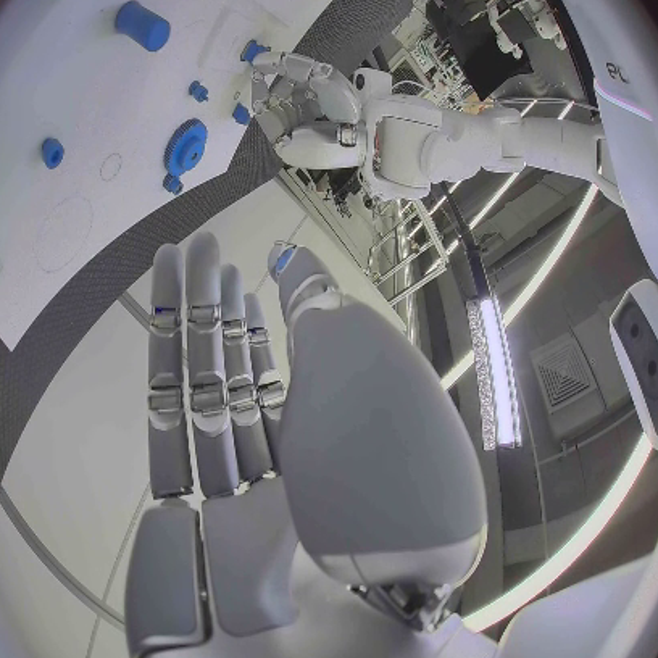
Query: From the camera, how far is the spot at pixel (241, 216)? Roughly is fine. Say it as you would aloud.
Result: one thousand one hundred forty millimetres
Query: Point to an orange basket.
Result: orange basket not visible
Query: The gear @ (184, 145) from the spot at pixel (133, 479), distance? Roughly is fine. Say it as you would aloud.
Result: one thousand two hundred forty-seven millimetres
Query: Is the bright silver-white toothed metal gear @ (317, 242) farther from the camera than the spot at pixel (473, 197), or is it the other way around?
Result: not in this picture
